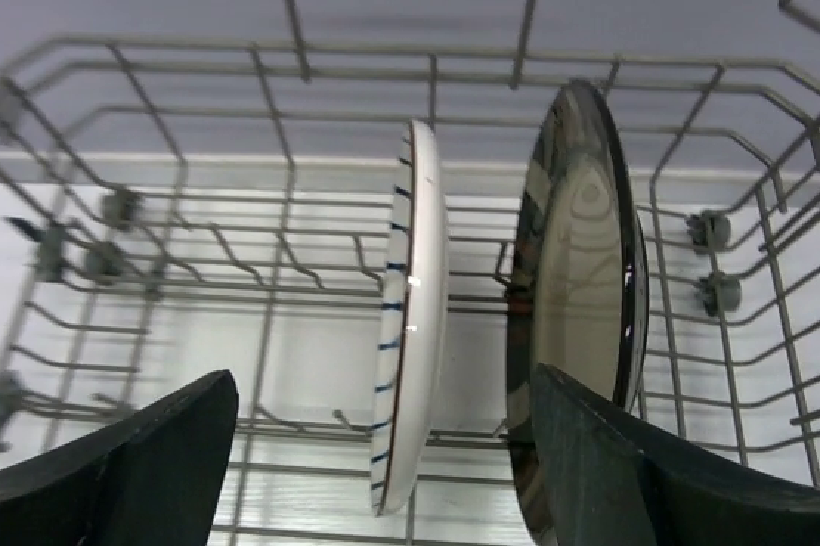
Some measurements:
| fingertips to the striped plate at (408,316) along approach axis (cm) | 5.1 |
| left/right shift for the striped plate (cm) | 0.7 right |
